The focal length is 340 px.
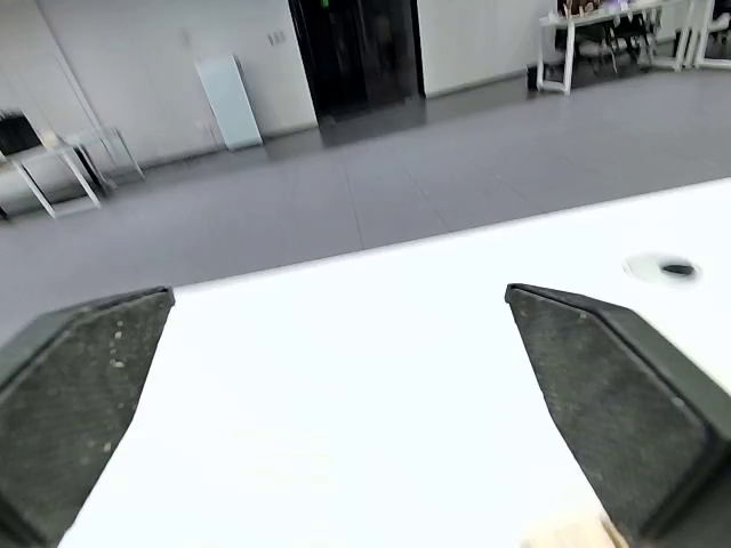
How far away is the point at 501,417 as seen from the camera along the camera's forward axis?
0.239 m

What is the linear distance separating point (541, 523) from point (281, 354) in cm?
24.2

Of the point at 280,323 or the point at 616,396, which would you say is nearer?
the point at 616,396

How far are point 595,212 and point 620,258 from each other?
0.110 m

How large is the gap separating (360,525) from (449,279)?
0.847 feet

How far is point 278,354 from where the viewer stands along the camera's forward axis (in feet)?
1.118

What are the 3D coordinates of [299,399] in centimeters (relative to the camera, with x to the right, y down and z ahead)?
(-5.1, 9.4, 28.7)

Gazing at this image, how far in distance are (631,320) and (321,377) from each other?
26.6 cm

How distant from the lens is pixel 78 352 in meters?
0.063

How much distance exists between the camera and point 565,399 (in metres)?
0.074

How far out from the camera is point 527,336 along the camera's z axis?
0.290 feet

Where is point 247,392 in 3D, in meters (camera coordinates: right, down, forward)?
(-0.101, 0.094, 0.306)

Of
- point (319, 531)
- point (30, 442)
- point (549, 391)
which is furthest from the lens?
point (319, 531)

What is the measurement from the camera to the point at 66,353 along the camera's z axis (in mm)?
61

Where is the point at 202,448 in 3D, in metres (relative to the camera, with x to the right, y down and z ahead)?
(-0.121, 0.124, 0.266)

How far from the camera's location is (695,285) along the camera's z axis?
0.302 metres

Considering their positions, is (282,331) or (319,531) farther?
(282,331)

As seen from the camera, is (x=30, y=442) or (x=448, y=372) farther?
(x=448, y=372)

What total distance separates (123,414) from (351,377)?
0.759ft

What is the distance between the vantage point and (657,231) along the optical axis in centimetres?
38.1

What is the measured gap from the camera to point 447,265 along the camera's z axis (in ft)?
1.344

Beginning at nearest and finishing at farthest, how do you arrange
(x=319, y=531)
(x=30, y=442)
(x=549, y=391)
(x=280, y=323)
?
(x=30, y=442), (x=549, y=391), (x=319, y=531), (x=280, y=323)

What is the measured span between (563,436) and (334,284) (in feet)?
1.188
